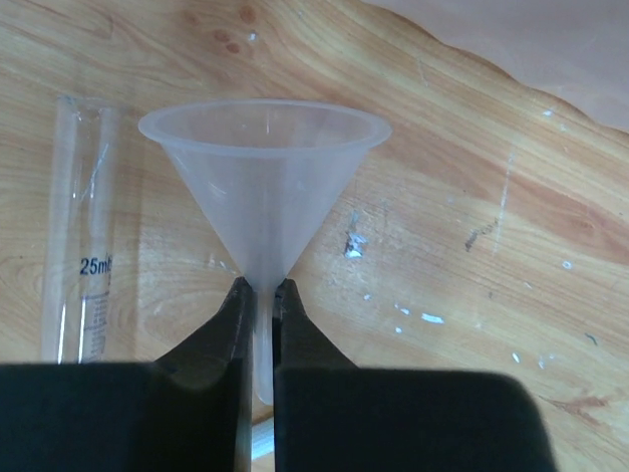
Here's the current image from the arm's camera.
How far does the camera sit from the spot at [216, 40]?

139 millimetres

Let me know the depth of the spot at [197, 36].

138 millimetres

From where this photo was taken, how far away is the spot at [69, 386]?

32 millimetres

I need the actual distance from the spot at [216, 149] to the spot at [530, 126], not the on-screen one.

109 millimetres

